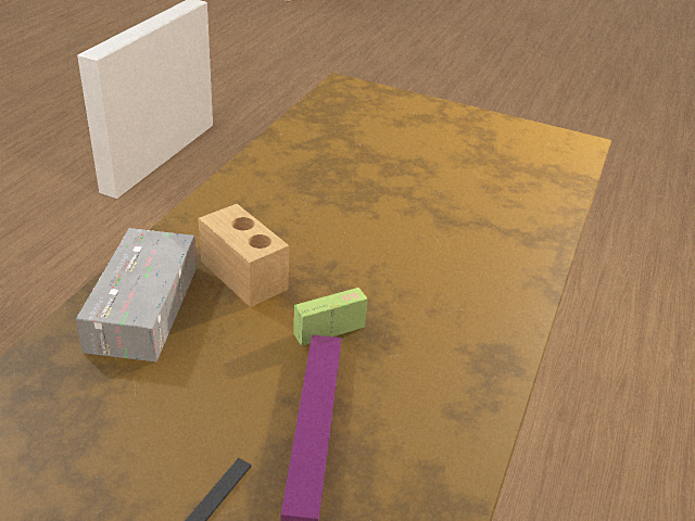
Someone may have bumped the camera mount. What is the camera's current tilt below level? Approx. 37°.
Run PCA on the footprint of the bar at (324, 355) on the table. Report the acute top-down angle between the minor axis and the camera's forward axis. Approx. 85°.
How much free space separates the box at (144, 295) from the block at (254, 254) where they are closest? Approx. 10 mm.
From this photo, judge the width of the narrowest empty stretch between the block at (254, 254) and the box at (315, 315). Approx. 68 mm.
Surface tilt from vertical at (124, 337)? Approx. 0°.
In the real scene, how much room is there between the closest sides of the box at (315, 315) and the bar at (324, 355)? Approx. 6 mm.
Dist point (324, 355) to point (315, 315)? Approx. 47 mm.
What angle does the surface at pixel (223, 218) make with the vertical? Approx. 90°.
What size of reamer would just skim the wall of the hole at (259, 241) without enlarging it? Approx. 28 mm.
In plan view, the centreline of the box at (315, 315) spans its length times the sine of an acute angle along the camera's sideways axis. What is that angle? Approx. 60°.
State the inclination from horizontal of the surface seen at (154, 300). Approx. 0°.
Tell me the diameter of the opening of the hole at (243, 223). Approx. 28 mm.
